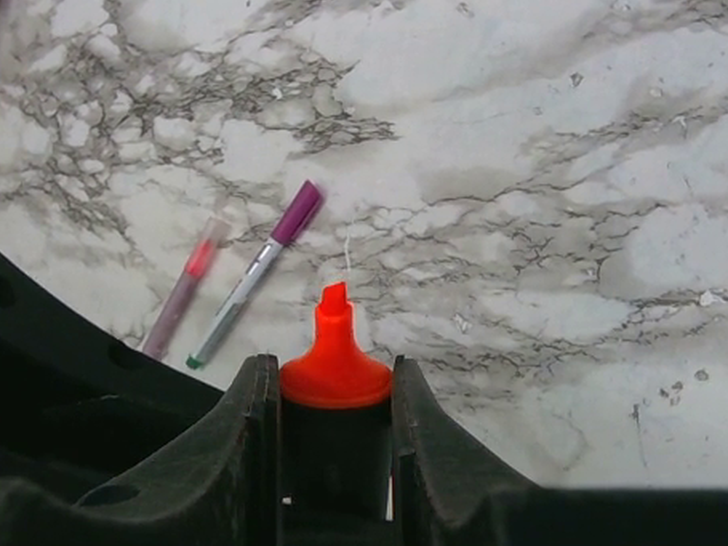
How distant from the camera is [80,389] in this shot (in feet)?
0.472

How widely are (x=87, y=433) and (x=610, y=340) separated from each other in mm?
254

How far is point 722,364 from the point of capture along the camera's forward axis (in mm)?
297

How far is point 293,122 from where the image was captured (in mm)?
405

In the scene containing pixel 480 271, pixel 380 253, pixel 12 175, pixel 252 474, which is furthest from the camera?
pixel 12 175

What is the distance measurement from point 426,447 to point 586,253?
0.263 meters

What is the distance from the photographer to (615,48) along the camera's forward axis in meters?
0.335

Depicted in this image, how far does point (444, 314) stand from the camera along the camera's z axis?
35.2 centimetres

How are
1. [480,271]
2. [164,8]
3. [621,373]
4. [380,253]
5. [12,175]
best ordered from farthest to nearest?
1. [12,175]
2. [164,8]
3. [380,253]
4. [480,271]
5. [621,373]

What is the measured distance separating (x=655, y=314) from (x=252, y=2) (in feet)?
1.061

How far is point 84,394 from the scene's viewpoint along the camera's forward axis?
0.145 meters

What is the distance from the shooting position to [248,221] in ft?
1.337

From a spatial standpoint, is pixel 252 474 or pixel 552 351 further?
pixel 552 351

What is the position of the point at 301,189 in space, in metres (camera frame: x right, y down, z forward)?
(-0.038, -0.050, 0.385)

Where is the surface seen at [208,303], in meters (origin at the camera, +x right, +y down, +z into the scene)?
(-0.102, 0.020, 0.412)

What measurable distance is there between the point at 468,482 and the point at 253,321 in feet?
1.087

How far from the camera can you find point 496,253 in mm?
345

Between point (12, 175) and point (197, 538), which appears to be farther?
point (12, 175)

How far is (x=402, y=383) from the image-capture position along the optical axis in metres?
0.123

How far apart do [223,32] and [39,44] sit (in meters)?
0.178

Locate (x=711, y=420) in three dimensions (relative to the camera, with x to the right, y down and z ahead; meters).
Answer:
(0.167, 0.071, 0.296)

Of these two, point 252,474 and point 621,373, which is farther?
point 621,373

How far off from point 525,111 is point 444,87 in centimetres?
5.1
